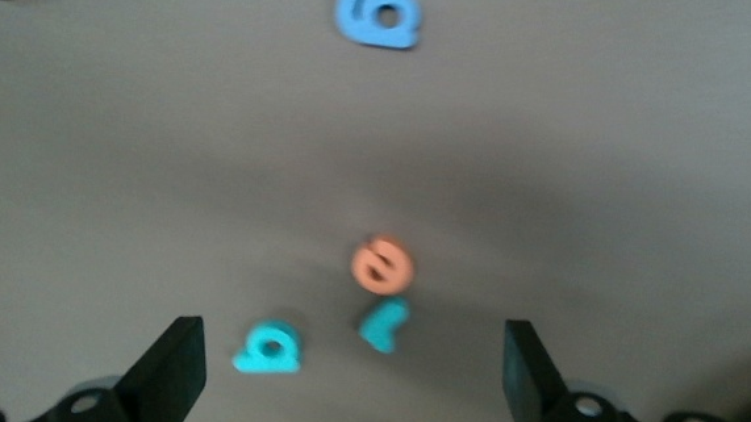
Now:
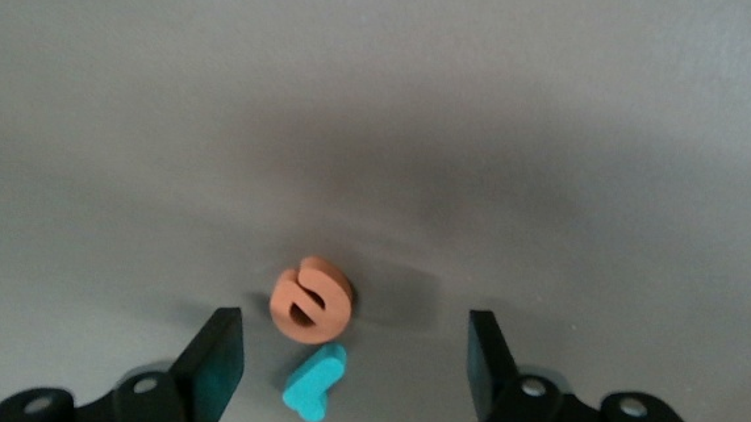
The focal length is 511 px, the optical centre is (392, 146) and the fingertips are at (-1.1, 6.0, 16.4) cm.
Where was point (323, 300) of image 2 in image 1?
[391, 264]
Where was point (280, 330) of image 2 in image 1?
[360, 283]
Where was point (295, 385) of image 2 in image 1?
[368, 324]
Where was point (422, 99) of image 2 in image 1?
[457, 127]
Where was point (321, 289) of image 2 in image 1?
[389, 256]
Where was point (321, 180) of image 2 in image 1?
[388, 181]
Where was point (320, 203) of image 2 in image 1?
[387, 197]
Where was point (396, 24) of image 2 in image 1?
[440, 78]
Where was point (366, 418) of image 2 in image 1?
[423, 353]
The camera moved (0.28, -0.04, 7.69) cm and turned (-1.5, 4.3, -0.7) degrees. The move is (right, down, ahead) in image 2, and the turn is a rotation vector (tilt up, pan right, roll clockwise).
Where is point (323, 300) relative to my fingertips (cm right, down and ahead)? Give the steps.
Same point in image 1: (391, 264)
Lens distortion: small
Corrected for the turn = (391, 264) rotated by (1.5, -4.3, 0.7) degrees = (351, 250)
Disparity in y = 250 - 300 = -50 px
Pixels from centre = 250 - 146 = 104 px
Depth = (focal length * move down - pixels from centre * move ahead) / disparity = (511 * (-0.04) - 104 * 7.69) / (-50) = (-20.44 - 799.76) / (-50) = -820.2 / (-50) = 16.4 cm
Right of the camera = (x - centre x) * depth / focal length = (323 - 392) * 16.4 / 511 = -2.2 cm
Down from the camera = (y - centre y) * depth / focal length = (300 - 146) * 16.4 / 511 = 4.9 cm
Offset = (right, down, depth) - fingertips = (-2.2, 4.9, 16.4) - (-1.1, 6.0, 16.4) = (-1.1, -1.1, 0.0) cm
Between the fingers? maybe
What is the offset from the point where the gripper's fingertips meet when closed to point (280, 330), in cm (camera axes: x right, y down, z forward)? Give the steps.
Same point in image 1: (360, 283)
Lens distortion: small
Corrected for the turn = (360, 283) rotated by (1.5, -4.3, 0.7) degrees = (320, 269)
Disparity in y = 269 - 330 = -61 px
Pixels from centre = 269 - 146 = 123 px
Depth = (focal length * move down - pixels from centre * move ahead) / disparity = (511 * (-0.04) - 123 * 7.69) / (-61) = (-20.44 - 945.87) / (-61) = -966.31 / (-61) = 15.8 cm
Right of the camera = (x - centre x) * depth / focal length = (280 - 392) * 15.8 / 511 = -3.5 cm
Down from the camera = (y - centre y) * depth / focal length = (330 - 146) * 15.8 / 511 = 5.7 cm
Offset = (right, down, depth) - fingertips = (-3.5, 5.7, 15.8) - (-1.1, 6.0, 16.4) = (-2.4, -0.3, -0.6) cm
Between the fingers? maybe
